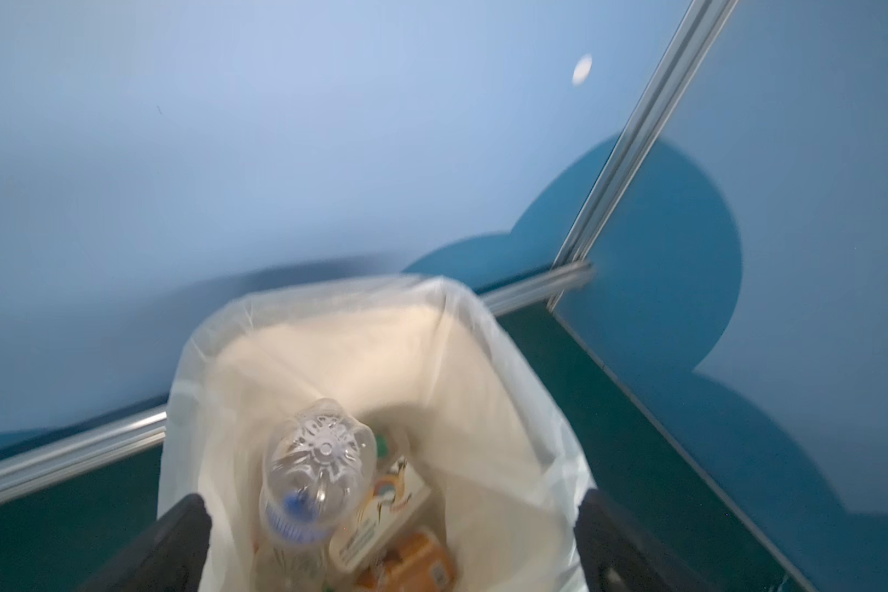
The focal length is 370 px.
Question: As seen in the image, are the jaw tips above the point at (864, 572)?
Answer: yes

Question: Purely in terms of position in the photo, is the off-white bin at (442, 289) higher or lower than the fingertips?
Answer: higher

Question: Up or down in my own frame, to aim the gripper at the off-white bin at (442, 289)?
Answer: down

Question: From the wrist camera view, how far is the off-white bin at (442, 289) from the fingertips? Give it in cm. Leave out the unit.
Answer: 23.0

